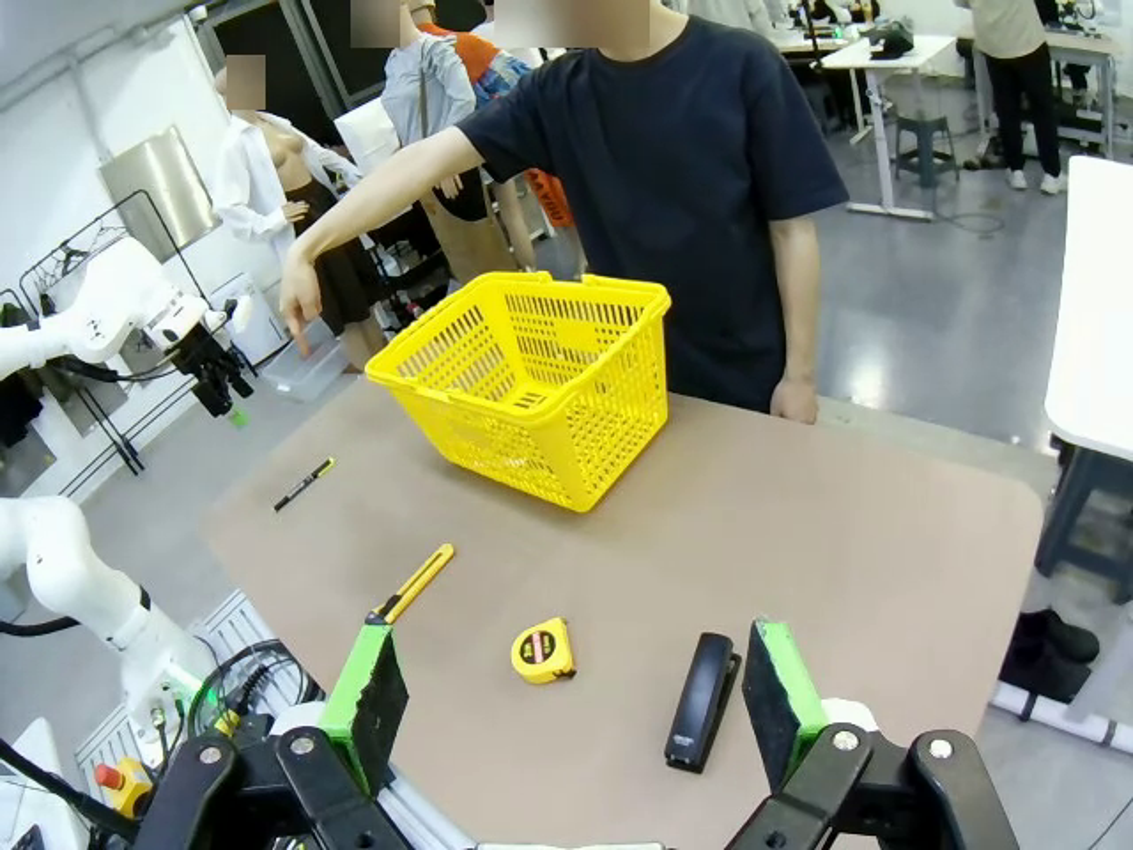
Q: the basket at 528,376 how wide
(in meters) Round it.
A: 0.38 meters.
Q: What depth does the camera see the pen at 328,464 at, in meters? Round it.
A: 1.04 meters.
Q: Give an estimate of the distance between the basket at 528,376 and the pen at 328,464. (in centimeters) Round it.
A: 38 centimeters.
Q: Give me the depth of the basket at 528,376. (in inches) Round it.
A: 39 inches.
